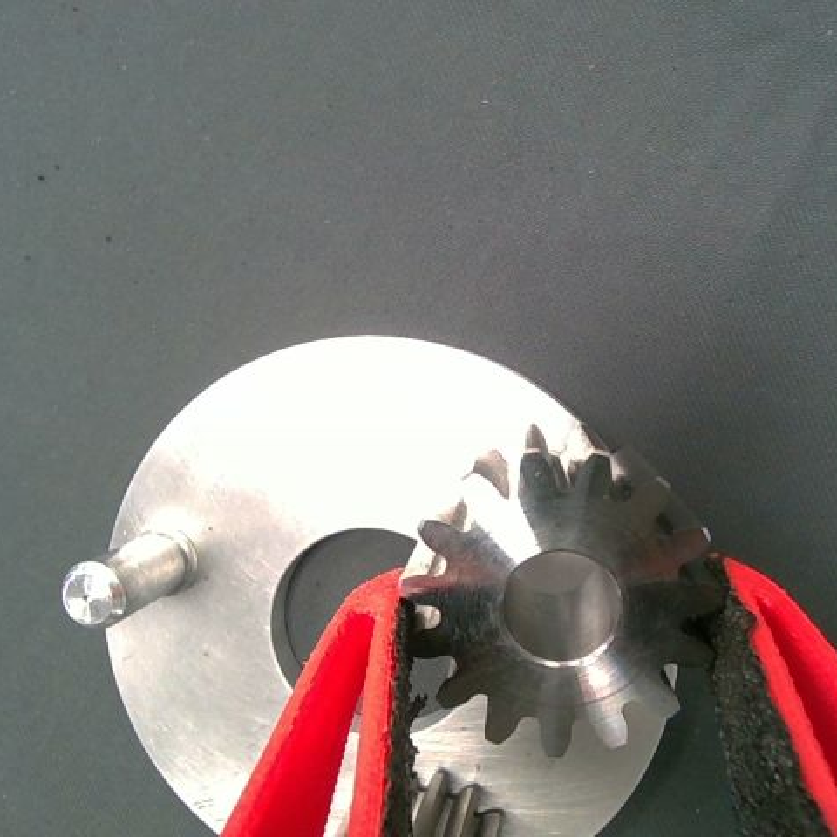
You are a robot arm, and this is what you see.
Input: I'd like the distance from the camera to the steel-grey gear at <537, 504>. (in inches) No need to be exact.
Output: That's 3 in.
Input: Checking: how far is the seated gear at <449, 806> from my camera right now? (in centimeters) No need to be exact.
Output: Looks like 15 cm.
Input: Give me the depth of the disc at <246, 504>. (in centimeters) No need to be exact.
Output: Maybe 16 cm.
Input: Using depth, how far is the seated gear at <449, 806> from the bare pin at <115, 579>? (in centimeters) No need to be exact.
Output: Looks like 9 cm.
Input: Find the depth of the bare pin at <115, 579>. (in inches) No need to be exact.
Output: Estimated at 5 in.
